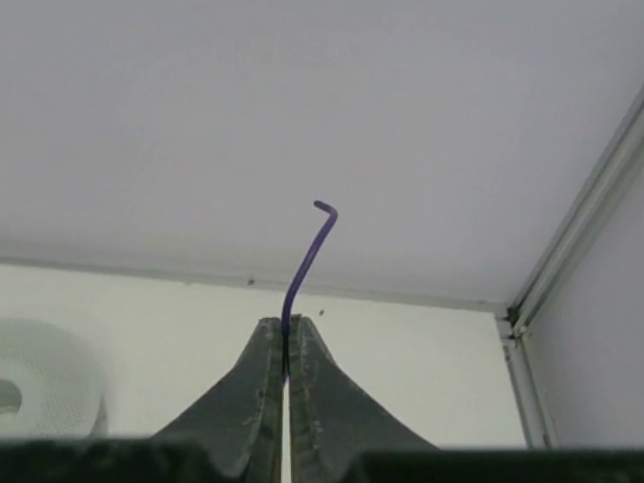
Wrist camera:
Question: Estimate the camera's range to the spot at 291,372.
[A] 4.1 in [B] 7.1 in [C] 12.5 in
Answer: [A]

Question: Estimate the distance from the camera to the spot at 154,148.
[A] 25.9 in [B] 53.5 in
Answer: [A]

Question: I'm trying to figure out if the spot at 431,295 or the spot at 168,158 is closer to the camera. Which?
[A] the spot at 168,158 [B] the spot at 431,295
Answer: [A]

Question: Do you think the spot at 267,350 or the spot at 126,82 is closer to the camera?
[A] the spot at 126,82 [B] the spot at 267,350
Answer: [B]

Question: Report the depth value at the spot at 448,163.
[A] 16.2 in [B] 26.8 in
Answer: [B]

